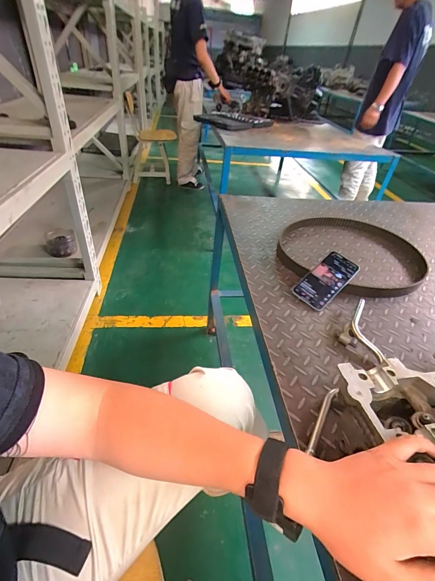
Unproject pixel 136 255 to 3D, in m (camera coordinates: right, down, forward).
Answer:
(-0.507, -0.216, 1.823)

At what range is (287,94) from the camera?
5.076 feet

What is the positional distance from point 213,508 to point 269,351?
2.138 feet

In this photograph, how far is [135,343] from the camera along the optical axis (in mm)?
1355

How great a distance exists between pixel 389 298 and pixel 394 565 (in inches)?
21.28

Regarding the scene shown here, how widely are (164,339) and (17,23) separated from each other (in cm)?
165.6

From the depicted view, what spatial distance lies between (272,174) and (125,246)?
1483mm

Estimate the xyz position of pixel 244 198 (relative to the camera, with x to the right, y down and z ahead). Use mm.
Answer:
(90, -300, 946)

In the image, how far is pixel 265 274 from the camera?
680 mm

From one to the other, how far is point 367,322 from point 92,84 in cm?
175.9

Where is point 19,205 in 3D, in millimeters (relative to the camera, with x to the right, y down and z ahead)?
(-520, -223, 767)

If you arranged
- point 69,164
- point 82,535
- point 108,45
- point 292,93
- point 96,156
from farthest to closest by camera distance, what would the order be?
point 96,156 → point 108,45 → point 292,93 → point 69,164 → point 82,535

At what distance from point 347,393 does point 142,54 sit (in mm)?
2699

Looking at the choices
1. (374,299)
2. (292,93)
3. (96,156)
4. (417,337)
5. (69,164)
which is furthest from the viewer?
(96,156)

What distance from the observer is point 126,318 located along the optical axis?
4.529 feet

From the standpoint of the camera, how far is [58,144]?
3.258 feet

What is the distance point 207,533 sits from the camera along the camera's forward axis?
825 mm

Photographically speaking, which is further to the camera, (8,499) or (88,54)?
(88,54)

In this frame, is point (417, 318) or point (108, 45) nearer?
point (417, 318)

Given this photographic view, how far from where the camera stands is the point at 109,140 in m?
2.51

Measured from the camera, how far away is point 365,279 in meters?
0.69

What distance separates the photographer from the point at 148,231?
6.553 feet

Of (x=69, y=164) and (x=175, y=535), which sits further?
(x=69, y=164)
